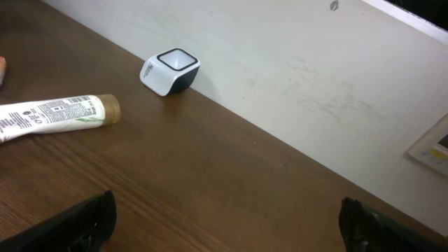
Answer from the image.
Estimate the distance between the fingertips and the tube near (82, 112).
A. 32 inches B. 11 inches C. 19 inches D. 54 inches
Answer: B
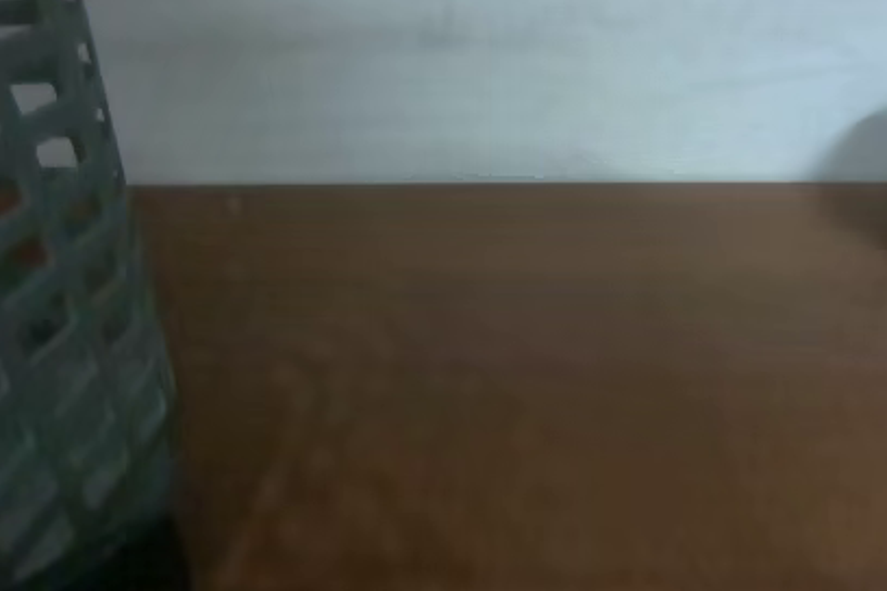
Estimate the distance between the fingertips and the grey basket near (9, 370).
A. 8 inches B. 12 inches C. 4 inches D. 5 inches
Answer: A
